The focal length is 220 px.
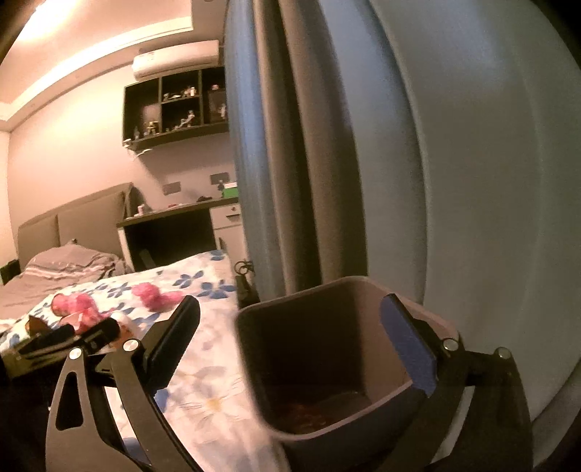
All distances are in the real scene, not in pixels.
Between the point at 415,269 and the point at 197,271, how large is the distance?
56.8 centimetres

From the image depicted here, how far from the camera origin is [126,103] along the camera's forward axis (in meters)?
1.310

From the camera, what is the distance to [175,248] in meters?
1.637

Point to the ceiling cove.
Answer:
(90, 65)

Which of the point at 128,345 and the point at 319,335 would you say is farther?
the point at 319,335

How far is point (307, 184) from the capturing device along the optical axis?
403 millimetres

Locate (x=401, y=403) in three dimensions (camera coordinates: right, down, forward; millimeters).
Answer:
(107, 160, 151)

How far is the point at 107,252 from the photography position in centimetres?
141.2

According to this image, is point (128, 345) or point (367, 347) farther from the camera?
point (367, 347)

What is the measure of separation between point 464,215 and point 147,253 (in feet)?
6.427

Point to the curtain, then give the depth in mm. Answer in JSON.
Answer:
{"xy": [472, 181], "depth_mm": 152}

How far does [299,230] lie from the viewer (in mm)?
420

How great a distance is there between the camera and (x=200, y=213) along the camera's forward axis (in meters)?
1.512

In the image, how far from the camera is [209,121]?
1.626 m

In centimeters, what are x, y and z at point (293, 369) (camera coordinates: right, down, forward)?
(0.7, 24.7, 37.0)

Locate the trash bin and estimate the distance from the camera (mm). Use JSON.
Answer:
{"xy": [326, 348], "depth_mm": 384}

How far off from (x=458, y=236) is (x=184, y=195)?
6.875 ft

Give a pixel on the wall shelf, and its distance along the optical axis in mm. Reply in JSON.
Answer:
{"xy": [174, 108], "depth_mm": 1524}

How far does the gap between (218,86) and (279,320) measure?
2.016 meters

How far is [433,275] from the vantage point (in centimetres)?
22.6

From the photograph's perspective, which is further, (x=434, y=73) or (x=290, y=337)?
(x=290, y=337)
